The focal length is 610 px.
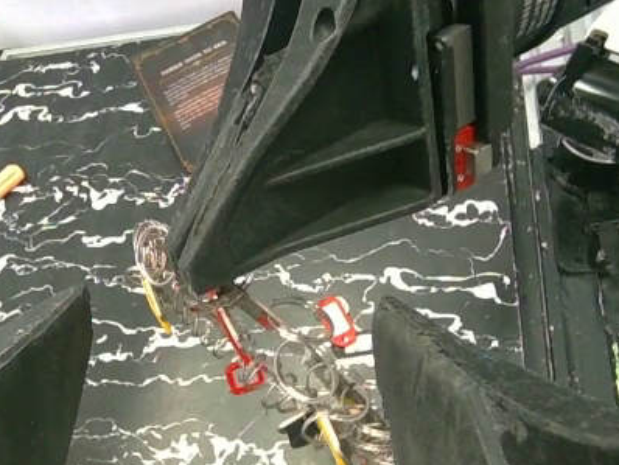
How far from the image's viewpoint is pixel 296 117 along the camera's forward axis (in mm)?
169

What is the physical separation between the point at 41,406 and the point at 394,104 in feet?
0.413

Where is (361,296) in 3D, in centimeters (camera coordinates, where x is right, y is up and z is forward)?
(4.5, -5.6, 55.1)

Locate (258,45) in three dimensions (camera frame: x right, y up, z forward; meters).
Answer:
(-0.015, 0.054, 0.177)

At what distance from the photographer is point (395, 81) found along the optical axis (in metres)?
0.177

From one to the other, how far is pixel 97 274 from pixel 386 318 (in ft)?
1.732

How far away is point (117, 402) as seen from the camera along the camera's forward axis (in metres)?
0.543

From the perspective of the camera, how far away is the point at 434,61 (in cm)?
17.0

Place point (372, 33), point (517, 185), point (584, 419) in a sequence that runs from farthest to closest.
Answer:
1. point (517, 185)
2. point (372, 33)
3. point (584, 419)

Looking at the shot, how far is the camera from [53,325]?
114 mm

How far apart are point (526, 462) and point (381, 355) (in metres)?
0.069

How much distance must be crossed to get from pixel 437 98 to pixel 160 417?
17.35 inches

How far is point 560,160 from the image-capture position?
54.7cm

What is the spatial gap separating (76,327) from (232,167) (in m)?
0.062

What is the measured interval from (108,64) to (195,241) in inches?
25.98

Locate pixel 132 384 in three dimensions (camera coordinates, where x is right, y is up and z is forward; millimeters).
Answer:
(-163, -141, 548)

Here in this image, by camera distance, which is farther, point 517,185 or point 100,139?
point 100,139

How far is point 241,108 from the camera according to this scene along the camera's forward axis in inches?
6.91

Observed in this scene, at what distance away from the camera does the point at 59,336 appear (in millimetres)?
118

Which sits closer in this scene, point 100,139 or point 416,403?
point 416,403

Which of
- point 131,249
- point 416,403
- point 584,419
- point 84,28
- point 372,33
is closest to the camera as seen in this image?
point 584,419

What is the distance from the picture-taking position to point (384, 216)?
0.187 m

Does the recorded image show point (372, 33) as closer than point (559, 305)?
Yes
